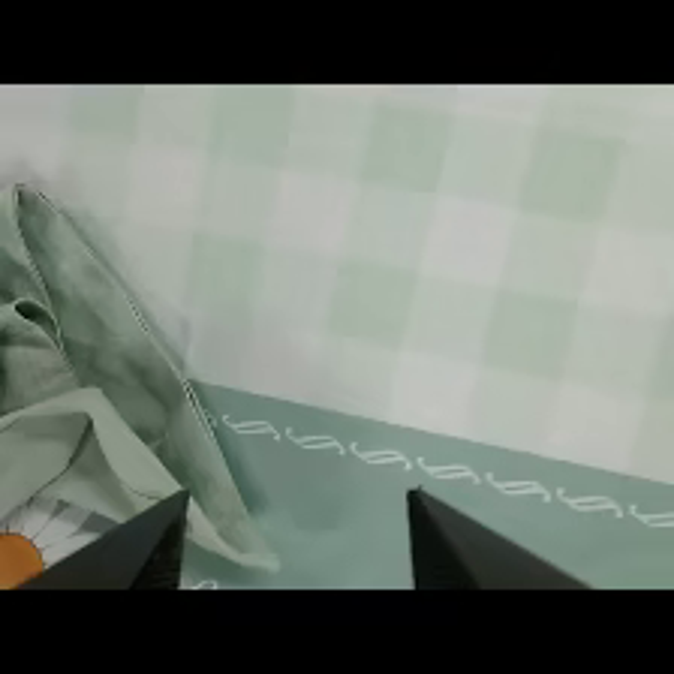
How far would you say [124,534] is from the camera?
0.520 ft

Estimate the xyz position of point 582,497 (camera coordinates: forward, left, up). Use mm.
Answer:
(347, -145, -62)

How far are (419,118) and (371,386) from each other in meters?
0.136

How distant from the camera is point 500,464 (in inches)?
13.85

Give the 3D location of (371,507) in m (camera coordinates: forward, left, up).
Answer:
(0.365, -0.042, -0.070)

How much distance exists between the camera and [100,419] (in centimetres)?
33.5

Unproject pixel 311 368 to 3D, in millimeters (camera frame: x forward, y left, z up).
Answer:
(363, -10, 4)

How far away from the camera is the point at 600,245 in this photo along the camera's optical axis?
332mm

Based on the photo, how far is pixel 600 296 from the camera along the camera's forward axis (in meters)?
0.335

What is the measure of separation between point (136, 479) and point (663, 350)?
0.268m

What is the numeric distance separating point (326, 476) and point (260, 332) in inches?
3.33

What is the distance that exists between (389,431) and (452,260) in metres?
0.093

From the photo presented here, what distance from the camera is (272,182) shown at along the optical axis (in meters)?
0.356

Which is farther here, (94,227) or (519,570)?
(94,227)

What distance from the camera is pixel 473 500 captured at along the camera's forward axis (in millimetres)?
356

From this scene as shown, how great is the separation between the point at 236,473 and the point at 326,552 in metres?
0.064

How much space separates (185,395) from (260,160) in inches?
5.10

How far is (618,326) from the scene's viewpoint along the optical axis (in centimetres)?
33.5

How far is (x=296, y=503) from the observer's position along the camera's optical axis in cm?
37.2

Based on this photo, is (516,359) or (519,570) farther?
(516,359)
